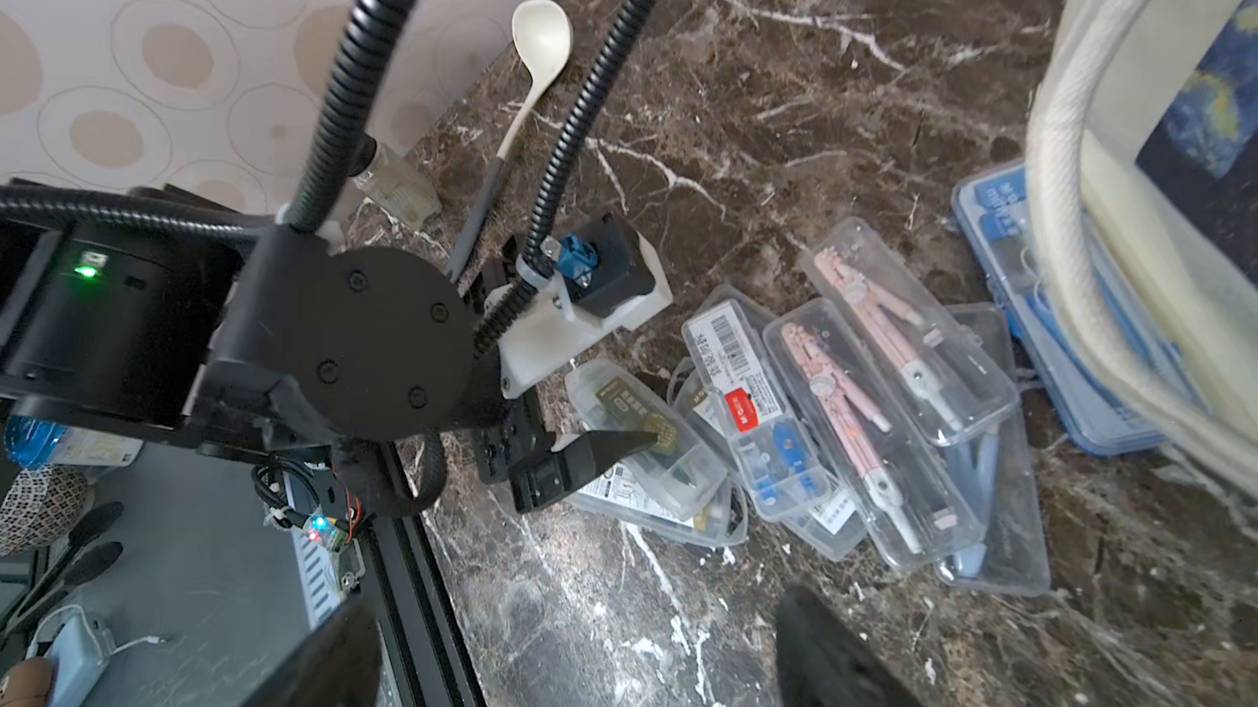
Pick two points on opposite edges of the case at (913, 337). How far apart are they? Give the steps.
Actual span ≈ 13.6 cm
Opposite edges: (833, 229), (983, 430)
Span in the image = √((983 − 833)² + (430 − 229)²) = 251 px
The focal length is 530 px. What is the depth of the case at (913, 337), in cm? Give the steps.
Depth = focal length × actual span ÷ span in the image = 530 × 13.6 ÷ 251 = 28.7 cm
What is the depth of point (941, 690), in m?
0.26
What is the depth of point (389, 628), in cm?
41.2
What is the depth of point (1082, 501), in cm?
25.7
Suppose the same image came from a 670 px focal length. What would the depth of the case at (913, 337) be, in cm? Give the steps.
Depth = focal length × actual span ÷ span in the image = 670 × 13.6 ÷ 251 = 36.3 cm
